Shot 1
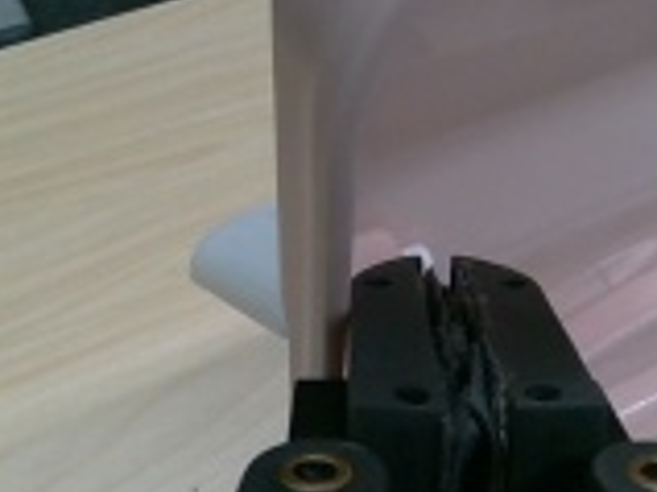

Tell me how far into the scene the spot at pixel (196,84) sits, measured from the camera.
about 18.3 inches
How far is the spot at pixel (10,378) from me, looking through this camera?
about 14.0 inches
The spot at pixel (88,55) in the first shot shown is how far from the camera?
about 18.8 inches
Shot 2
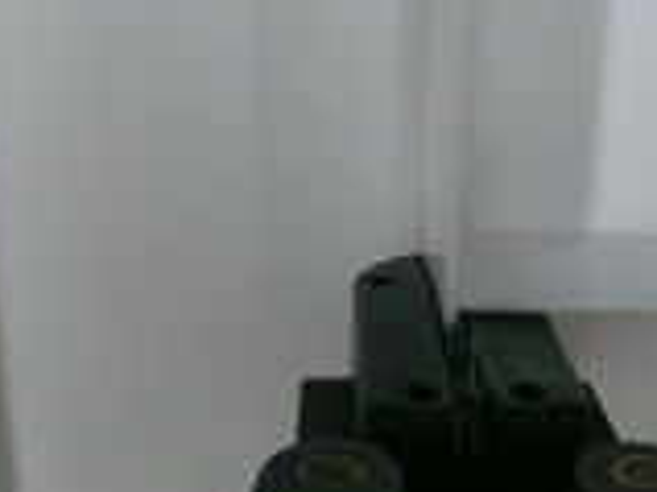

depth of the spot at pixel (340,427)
about 3.4 inches
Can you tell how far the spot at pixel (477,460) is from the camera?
about 3.2 inches
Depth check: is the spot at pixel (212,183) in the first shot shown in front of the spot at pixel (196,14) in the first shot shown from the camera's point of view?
yes
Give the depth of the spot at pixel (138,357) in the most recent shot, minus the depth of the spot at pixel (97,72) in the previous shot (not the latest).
-11.8 inches
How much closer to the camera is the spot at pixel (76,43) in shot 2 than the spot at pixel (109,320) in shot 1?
8.8 inches
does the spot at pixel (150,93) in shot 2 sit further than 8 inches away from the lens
no
